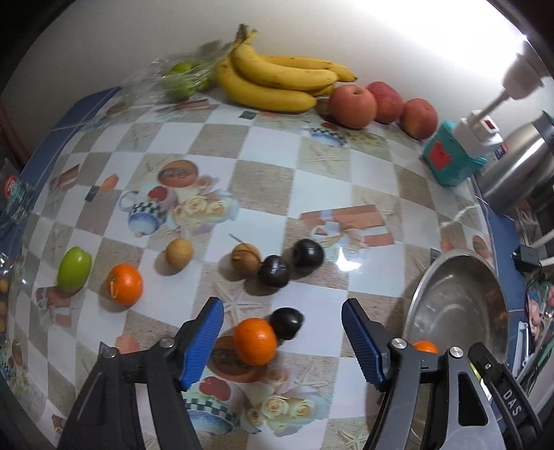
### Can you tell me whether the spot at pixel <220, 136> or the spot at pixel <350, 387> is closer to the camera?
the spot at pixel <350, 387>

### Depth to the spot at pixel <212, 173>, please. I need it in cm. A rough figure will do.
~22 cm

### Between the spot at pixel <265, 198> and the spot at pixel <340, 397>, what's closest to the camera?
the spot at pixel <340, 397>

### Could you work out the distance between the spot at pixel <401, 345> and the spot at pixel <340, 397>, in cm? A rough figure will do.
~12 cm

